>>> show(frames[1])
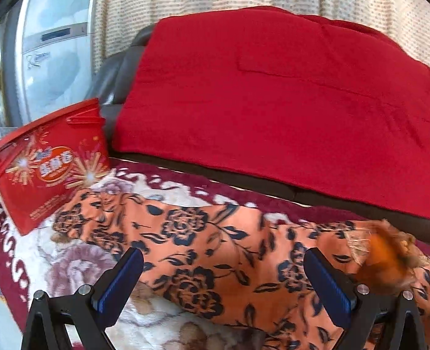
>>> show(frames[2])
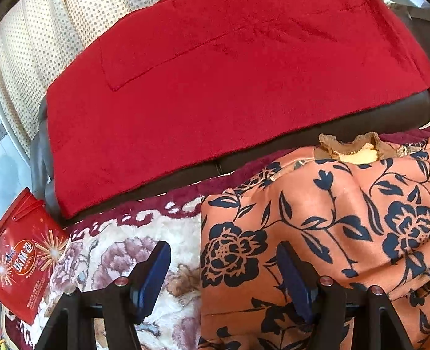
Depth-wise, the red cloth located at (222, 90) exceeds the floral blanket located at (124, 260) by 99 mm.
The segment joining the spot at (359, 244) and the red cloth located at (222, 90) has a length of 340 mm.
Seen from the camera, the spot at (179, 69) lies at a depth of 367 mm.
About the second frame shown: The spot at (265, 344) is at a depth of 100 mm.
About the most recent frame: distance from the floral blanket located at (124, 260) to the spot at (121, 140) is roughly 278 mm
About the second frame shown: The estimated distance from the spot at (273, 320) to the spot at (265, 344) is 44 mm.
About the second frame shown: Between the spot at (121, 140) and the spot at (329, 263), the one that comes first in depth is the spot at (329, 263).
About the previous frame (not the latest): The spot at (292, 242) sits 246 mm from the camera.
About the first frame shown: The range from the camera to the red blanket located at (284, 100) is 390 mm.
